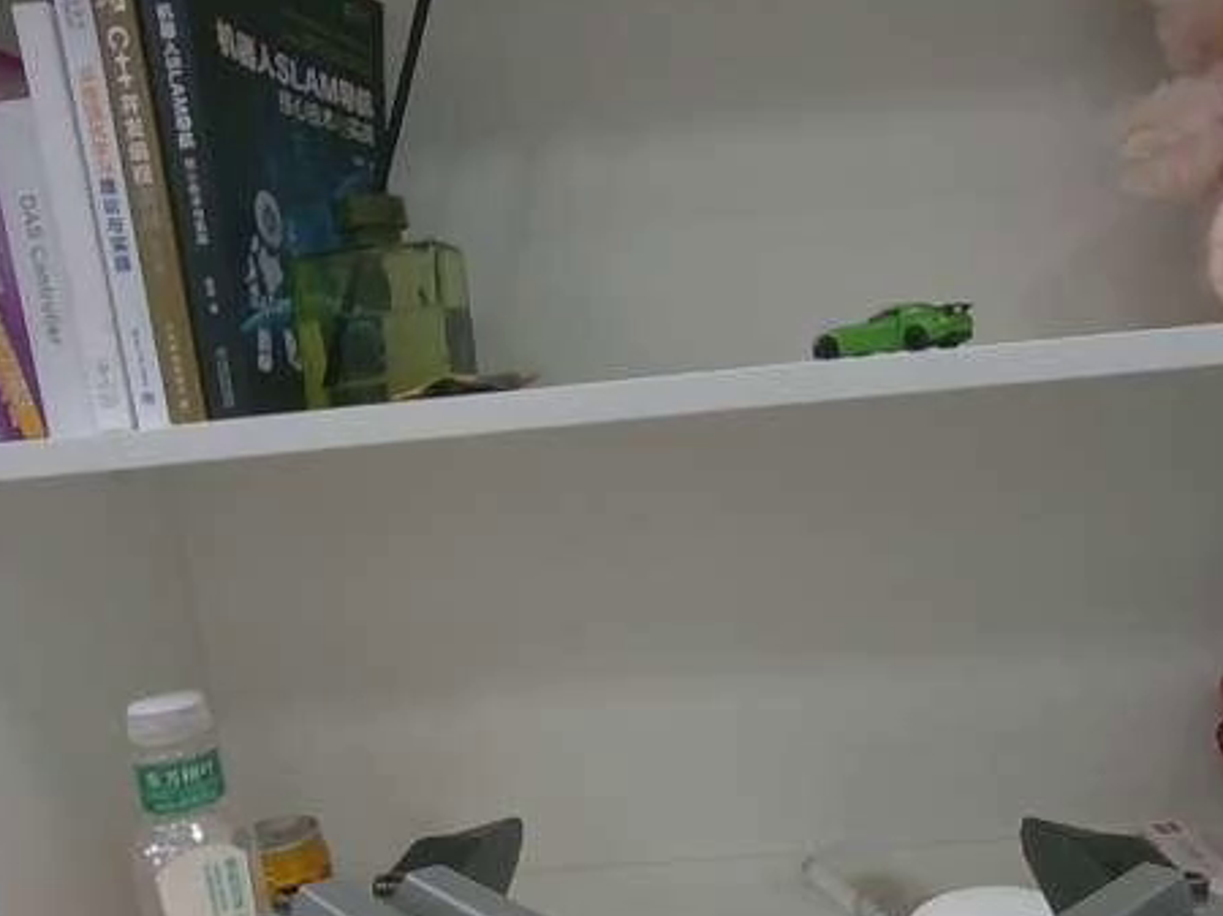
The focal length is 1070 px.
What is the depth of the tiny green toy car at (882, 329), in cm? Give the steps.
True span ≈ 7.4 cm
Opposite edges: (823, 335), (971, 321)
Span in pixels = sqrt((971 - 823)^2 + (335 - 321)^2) = 149 px
Distance from the camera = focal length * true span / span in pixels = 1070 * 7.4 / 149 = 53.1 cm
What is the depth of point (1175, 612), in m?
0.738
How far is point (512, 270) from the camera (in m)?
0.717
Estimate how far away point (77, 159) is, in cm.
53.4
